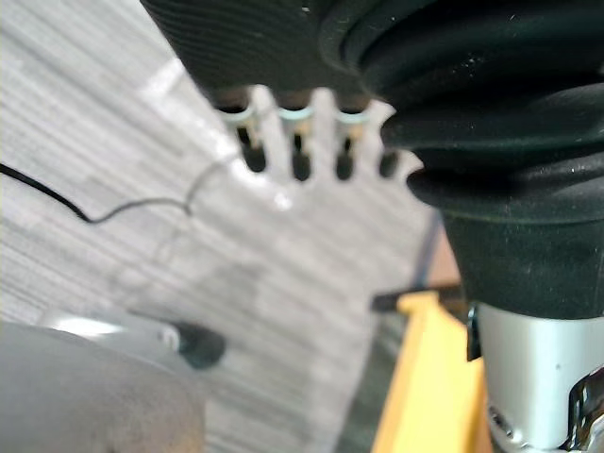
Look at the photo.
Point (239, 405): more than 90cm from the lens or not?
no
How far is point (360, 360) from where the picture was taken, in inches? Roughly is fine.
26in
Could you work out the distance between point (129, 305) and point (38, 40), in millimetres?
513mm
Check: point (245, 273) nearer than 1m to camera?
yes
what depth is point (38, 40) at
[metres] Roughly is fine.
0.51m
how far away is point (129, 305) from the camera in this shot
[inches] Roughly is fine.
19in
